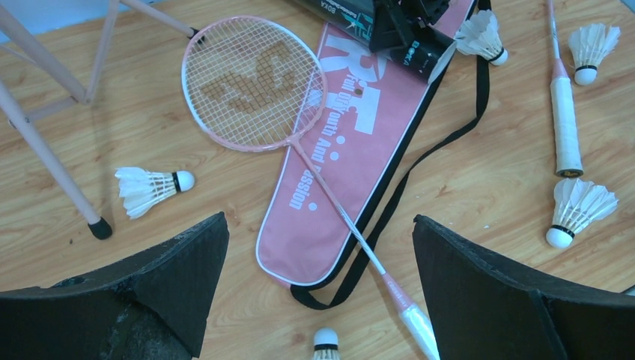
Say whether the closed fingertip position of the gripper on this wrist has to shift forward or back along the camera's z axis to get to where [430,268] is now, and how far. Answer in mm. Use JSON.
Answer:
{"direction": "back", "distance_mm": 24}

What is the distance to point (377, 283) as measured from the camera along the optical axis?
0.391m

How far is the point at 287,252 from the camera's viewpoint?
1.265 ft

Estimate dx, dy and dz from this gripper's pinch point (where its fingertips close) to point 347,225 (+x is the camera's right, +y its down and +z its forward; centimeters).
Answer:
(3.1, 3.4, 24.9)

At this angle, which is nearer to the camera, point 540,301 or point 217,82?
point 540,301

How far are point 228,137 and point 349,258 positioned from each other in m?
0.228

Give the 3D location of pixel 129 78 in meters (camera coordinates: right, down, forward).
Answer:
(-0.298, -0.162, 0.494)

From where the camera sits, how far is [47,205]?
41.6 centimetres

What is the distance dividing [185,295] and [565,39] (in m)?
0.700

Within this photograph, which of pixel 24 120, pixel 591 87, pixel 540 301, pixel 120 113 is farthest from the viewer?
pixel 591 87

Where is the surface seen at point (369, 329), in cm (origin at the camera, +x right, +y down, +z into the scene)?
(5.3, 16.9, 37.2)

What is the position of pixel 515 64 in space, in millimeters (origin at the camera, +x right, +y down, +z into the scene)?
(315, -194, 524)

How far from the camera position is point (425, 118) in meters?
0.480

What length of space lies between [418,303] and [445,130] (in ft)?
0.813

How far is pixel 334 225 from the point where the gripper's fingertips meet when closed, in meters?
0.254

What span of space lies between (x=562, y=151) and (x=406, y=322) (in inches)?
12.75

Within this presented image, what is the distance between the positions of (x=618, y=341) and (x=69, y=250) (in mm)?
503

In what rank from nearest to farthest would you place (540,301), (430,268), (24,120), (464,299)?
(540,301) → (464,299) → (430,268) → (24,120)

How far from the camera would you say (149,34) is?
529mm

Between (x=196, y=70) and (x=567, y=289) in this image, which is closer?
(x=567, y=289)

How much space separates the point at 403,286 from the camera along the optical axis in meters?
0.391

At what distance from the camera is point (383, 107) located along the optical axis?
1.528 feet

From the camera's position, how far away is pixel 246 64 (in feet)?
1.581

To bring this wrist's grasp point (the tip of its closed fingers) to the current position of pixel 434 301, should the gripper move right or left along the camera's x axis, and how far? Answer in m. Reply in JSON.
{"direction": "right", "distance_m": 0.043}

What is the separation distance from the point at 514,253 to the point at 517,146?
0.520 feet

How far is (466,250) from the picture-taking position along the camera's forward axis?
0.333 ft

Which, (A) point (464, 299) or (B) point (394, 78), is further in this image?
(B) point (394, 78)
